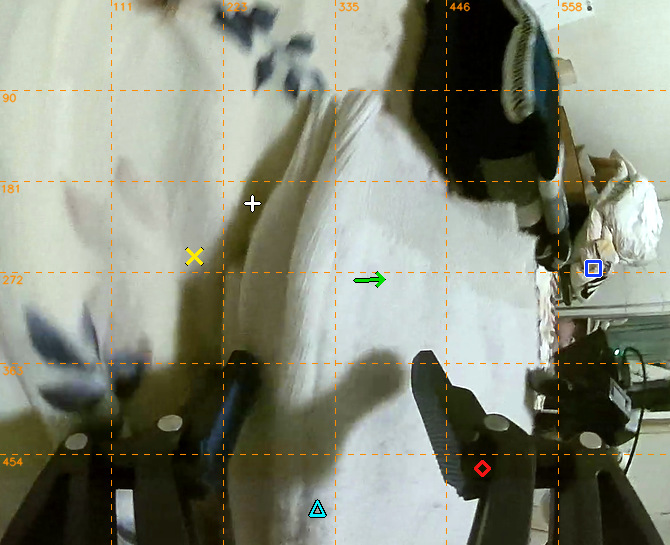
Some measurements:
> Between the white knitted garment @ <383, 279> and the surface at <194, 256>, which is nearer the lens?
surface at <194, 256>
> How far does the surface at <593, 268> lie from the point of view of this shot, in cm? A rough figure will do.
133
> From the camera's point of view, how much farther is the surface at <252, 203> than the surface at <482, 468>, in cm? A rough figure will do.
6
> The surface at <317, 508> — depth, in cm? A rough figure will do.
10
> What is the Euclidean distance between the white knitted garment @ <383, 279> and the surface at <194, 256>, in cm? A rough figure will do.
8
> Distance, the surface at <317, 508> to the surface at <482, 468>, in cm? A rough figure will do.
6
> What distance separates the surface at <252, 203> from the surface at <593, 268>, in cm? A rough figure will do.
179
